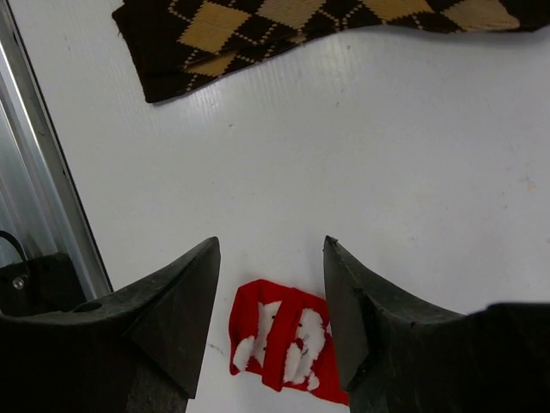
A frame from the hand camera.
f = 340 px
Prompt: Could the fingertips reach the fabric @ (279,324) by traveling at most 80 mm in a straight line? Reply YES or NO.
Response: NO

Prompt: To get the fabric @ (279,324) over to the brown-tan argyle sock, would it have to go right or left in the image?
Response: left

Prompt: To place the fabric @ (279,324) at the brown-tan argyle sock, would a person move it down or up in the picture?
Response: up

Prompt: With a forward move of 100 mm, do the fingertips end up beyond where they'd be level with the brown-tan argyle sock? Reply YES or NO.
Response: NO

